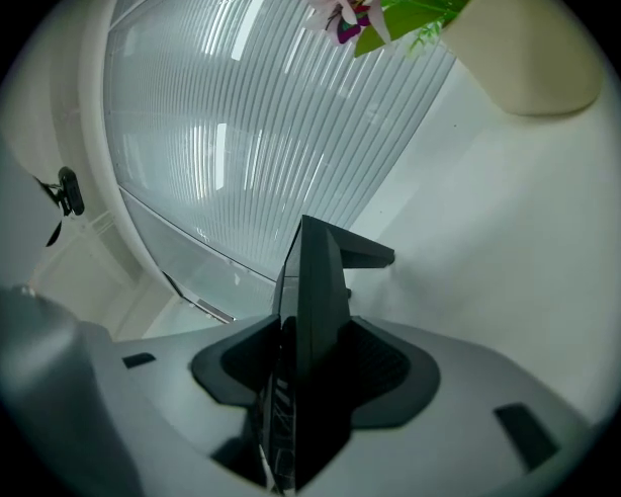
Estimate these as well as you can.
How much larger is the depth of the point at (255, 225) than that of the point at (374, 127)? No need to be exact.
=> 0.26 m.
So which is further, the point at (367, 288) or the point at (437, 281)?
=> The point at (367, 288).
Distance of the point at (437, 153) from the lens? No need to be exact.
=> 0.13 m.
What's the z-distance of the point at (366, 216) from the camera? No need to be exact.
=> 0.31 m.
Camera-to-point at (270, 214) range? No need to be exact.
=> 0.46 m.
